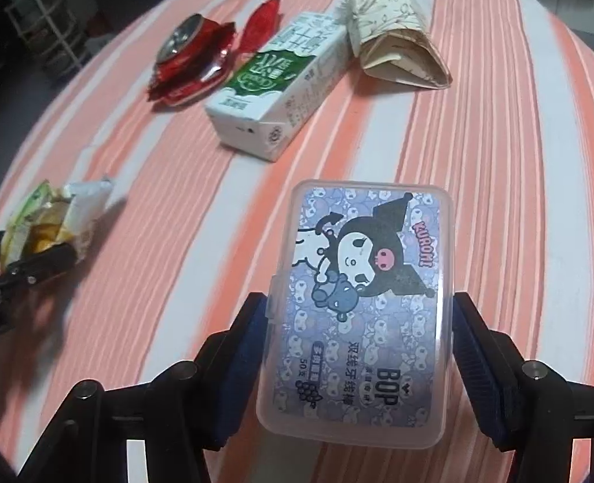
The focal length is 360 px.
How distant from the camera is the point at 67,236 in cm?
19.5

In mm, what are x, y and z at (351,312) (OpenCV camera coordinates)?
(14, 19, 95)

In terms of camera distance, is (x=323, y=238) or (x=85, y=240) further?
(x=85, y=240)

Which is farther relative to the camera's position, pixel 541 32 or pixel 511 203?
pixel 541 32

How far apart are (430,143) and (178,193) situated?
0.555ft

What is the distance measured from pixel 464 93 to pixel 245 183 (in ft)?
0.51

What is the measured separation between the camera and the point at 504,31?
0.21 metres

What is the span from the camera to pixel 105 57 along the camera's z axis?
1.391ft

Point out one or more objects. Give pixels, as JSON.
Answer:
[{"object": "clear plastic floss-pick box", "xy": [359, 305]}]

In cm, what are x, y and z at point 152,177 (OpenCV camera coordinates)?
(-11.2, -4.6, 25.6)

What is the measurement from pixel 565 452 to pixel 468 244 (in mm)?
129

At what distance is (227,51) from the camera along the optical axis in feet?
0.88

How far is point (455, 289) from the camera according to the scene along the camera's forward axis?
0.505 ft

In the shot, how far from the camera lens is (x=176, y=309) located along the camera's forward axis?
0.20 meters

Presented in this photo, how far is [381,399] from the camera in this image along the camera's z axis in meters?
0.09

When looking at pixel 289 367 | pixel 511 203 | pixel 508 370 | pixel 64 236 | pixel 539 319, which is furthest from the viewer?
pixel 64 236

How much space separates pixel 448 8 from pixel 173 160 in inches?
10.56

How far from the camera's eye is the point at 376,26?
183 millimetres
